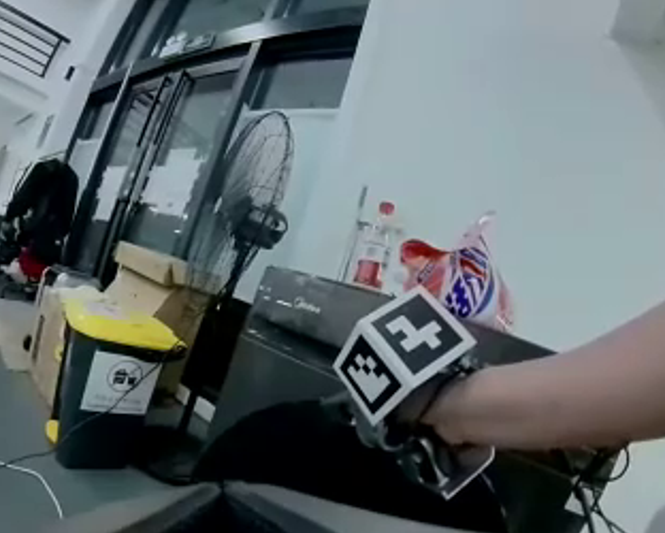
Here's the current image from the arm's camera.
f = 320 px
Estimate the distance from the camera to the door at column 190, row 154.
~7.5 feet
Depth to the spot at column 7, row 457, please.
~1.8 feet
